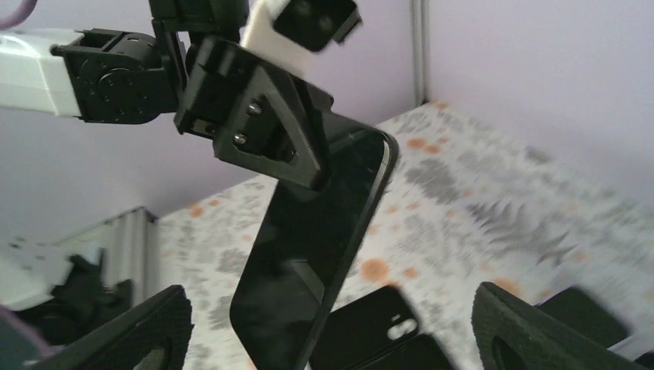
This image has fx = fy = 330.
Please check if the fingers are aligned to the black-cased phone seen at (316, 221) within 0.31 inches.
no
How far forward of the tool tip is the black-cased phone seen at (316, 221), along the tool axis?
7.2 centimetres
